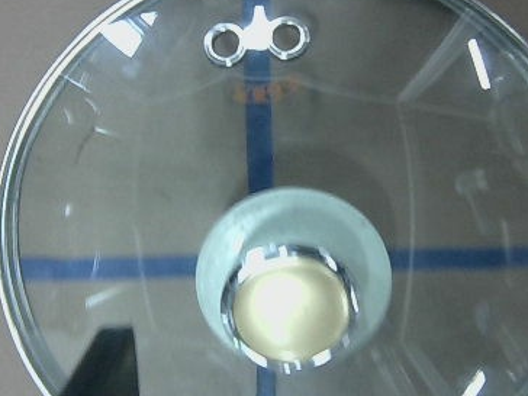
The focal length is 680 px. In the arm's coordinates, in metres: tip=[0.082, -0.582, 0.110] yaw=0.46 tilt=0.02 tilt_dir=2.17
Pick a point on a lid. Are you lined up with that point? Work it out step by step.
Lid: pixel (338, 324)
Spot straight below the gripper: (331, 277)
Error right in the image ≈ 0.002 m
Error up in the image ≈ -0.016 m
Image right, in the arm's axes = (cos(yaw), sin(yaw)) = (cos(0.46), sin(0.46)) = (0.896, 0.444)
Image up, in the arm's axes = (-sin(yaw), cos(yaw)) = (-0.444, 0.896)
Move = error right × image right + error up × image up = 0.002 × (0.896, 0.444) + (-0.016) × (-0.444, 0.896) = (0.009, -0.013) m
Target = tip + move = (0.082, -0.582) + (0.009, -0.013) = (0.091, -0.595) m
Length of the move = √(0.009² + (-0.013)²) = 0.016 m
Lined up (within 0.02 m)? 0.016 < 0.02, so yes
